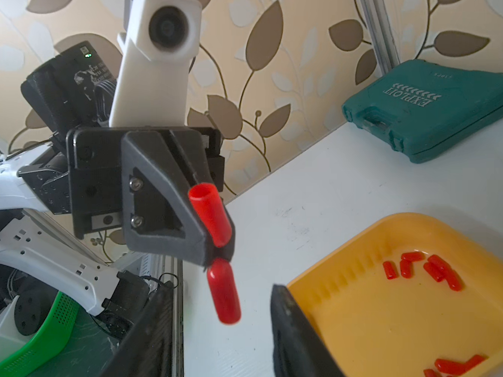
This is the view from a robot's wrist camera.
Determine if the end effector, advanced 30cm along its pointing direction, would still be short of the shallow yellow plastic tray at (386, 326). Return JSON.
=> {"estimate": false}
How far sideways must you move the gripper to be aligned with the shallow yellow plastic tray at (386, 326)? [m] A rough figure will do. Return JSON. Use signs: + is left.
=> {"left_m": -0.21}
